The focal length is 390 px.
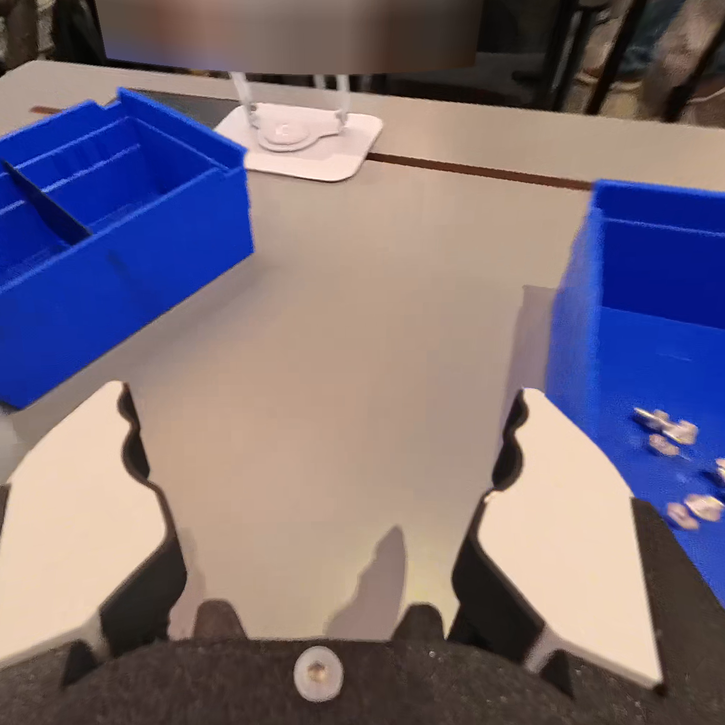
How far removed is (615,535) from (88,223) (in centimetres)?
55.3

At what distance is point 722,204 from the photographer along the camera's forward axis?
0.306 metres

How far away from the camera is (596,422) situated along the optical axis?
12.13 inches

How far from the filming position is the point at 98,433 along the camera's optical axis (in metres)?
0.087

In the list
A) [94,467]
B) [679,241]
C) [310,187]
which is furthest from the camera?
[310,187]

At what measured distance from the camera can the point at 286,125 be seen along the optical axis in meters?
0.570

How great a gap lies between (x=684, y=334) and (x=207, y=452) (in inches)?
15.75

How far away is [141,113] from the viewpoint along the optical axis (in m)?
0.419

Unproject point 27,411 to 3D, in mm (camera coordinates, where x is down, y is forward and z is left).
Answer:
(42, 300, 282)

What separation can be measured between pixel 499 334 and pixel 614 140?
1.207 feet

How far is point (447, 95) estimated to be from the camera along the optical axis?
1197mm

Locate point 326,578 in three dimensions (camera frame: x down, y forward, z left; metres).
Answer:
(0.138, 0.236, 0.024)

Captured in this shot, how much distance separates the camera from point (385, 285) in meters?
0.397

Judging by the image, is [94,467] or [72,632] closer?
[72,632]

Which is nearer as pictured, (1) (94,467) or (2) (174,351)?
(1) (94,467)

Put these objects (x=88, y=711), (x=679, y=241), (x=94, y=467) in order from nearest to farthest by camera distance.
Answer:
(x=88, y=711), (x=94, y=467), (x=679, y=241)

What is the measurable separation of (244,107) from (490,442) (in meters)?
0.554

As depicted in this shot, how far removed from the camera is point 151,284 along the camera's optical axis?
33.8 cm

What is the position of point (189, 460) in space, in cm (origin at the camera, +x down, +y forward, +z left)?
(7.5, 28.0, 13.2)

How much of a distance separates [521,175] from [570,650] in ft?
1.785

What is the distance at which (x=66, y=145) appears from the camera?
402 millimetres

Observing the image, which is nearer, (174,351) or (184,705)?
(184,705)

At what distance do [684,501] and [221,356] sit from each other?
35.5 cm
